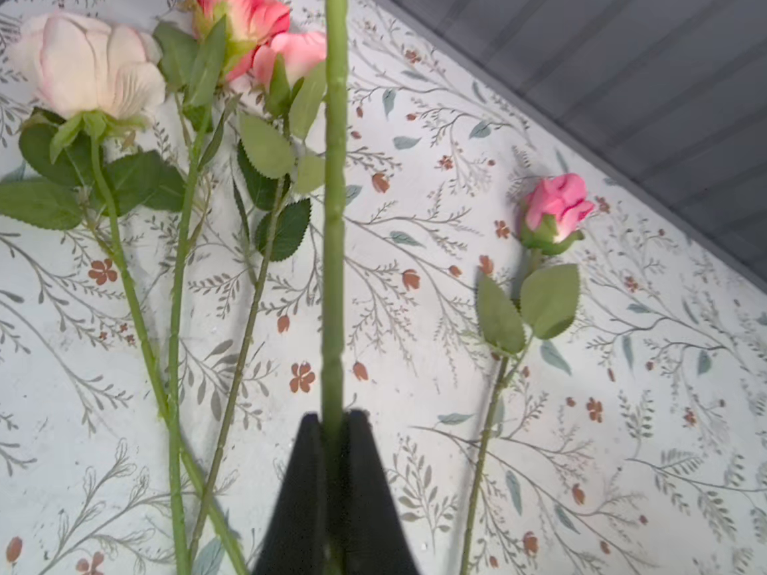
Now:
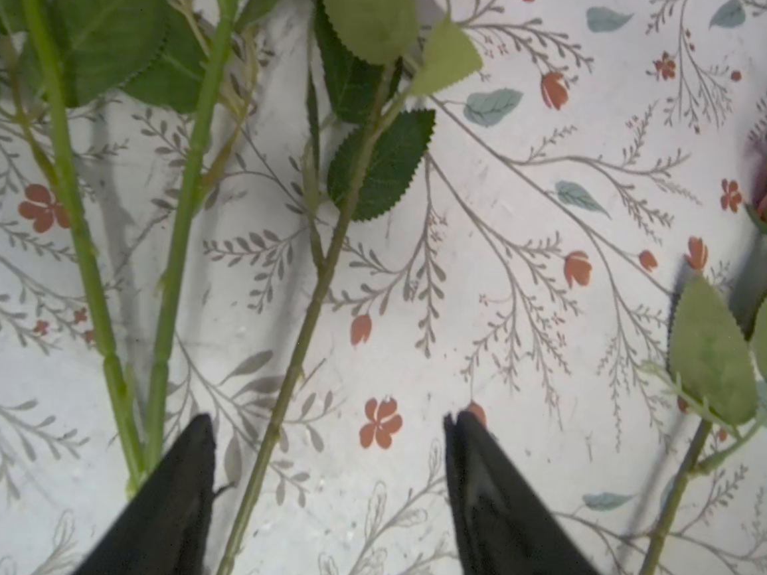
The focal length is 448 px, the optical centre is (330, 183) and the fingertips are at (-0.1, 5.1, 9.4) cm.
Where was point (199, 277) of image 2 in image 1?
[188, 302]
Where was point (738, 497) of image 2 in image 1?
[545, 412]
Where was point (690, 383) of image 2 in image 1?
[490, 336]
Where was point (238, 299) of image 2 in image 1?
[210, 312]
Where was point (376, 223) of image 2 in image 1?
[285, 263]
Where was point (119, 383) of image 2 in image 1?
[150, 356]
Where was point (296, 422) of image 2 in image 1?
[251, 380]
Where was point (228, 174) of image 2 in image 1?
[199, 246]
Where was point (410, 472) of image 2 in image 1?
[323, 406]
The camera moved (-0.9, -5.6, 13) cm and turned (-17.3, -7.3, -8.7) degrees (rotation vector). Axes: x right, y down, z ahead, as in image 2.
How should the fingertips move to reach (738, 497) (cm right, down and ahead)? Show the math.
Match in image 1: (545, 412)
Lens distortion: small
Corrected for the turn = (545, 412) rotated by (17.3, 7.3, 8.7) degrees = (565, 301)
Parallax in y = 301 - 497 = -196 px
Pixels from centre = 301 - 183 = 118 px
Depth = (focal length * move down - pixels from centre * move ahead) / parallax = (448 * (-5.6) - 118 * 13) / (-196) = (-2508.8 - 1534) / (-196) = -4042.8 / (-196) = 20.6 cm
Right of the camera ≈ 18.8 cm
Down from the camera ≈ 13.6 cm
Offset = (right, down, depth) - fingertips = (18.8, 13.6, 20.6) - (-0.1, 5.1, 9.4) = (18.9, 8.5, 11.2) cm
Between the fingers? no
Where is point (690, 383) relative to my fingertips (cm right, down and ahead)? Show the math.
Match in image 1: (490, 336)
Lens distortion: small
Corrected for the turn = (490, 336) rotated by (17.3, 7.3, 8.7) degrees = (530, 225)
Parallax in x = 530 - 690 = -160 px
Pixels from centre = 530 - 330 = 200 px
Depth = (focal length * move right - pixels from centre * move ahead) / parallax = (448 * (-0.9) - 200 * 13) / (-160) = (-403.2 - 2600) / (-160) = -3003.2 / (-160) = 18.8 cm
Right of the camera ≈ 15.1 cm
Down from the camera ≈ 7.9 cm
Offset = (right, down, depth) - fingertips = (15.1, 7.9, 18.8) - (-0.1, 5.1, 9.4) = (15.2, 2.8, 9.4) cm
Between the fingers? no
